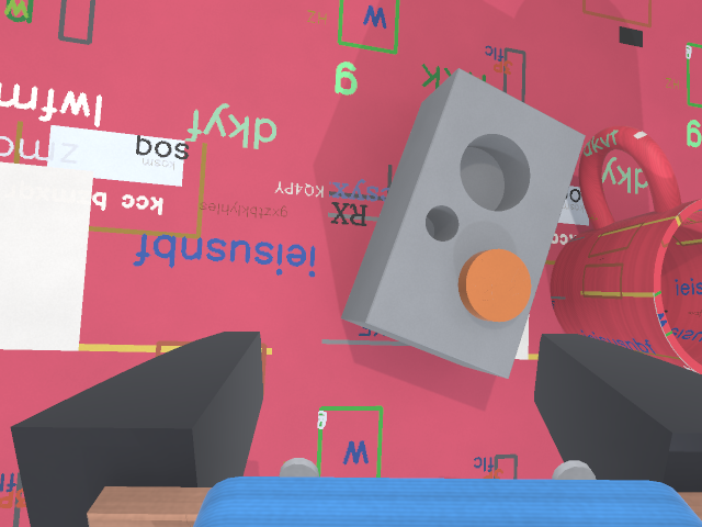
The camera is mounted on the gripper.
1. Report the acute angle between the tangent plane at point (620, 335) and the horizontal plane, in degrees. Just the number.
86
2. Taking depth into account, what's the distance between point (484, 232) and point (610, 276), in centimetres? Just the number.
5.7
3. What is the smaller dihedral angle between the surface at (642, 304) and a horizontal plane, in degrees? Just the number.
87
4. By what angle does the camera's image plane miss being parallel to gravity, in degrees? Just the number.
75
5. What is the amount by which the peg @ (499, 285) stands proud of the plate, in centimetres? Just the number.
0.7
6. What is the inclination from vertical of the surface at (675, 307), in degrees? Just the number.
4
